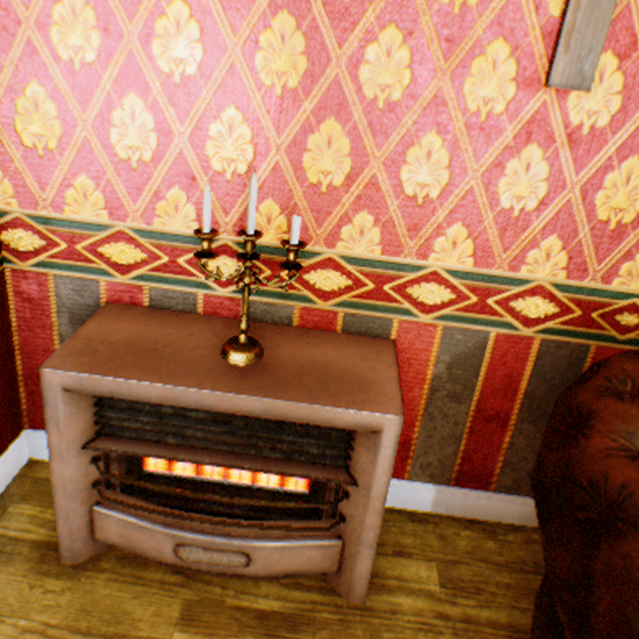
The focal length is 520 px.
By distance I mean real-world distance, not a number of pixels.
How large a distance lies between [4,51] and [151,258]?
88 cm

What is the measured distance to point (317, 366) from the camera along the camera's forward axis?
6.37 ft

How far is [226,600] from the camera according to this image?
6.94 feet

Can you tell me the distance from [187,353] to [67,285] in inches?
26.5

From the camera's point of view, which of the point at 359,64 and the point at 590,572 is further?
the point at 359,64

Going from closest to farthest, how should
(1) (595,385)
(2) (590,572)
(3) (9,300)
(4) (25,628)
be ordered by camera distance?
(2) (590,572) < (1) (595,385) < (4) (25,628) < (3) (9,300)

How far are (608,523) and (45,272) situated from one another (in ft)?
6.97

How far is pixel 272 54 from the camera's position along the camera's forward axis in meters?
1.71

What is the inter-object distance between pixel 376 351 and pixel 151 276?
0.96 meters

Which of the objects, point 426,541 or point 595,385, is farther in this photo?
point 426,541

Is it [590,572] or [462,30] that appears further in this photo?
[462,30]

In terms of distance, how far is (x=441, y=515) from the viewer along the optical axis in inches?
102

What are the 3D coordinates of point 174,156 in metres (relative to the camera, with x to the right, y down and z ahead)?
(-0.54, -0.61, 1.89)

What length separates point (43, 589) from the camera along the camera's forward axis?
2.07 m

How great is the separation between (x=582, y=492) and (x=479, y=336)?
2.69 ft

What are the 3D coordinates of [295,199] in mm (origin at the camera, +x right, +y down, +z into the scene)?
(-89, -459, 1939)

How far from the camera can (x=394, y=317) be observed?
2142 millimetres

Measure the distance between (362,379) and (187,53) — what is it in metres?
1.29

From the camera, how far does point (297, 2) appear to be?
5.34 feet

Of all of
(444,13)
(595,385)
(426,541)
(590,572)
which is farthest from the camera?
(426,541)

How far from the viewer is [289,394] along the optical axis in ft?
5.83

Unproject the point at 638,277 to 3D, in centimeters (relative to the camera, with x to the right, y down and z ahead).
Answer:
(122, -17, 199)

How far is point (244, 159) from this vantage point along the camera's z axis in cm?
188
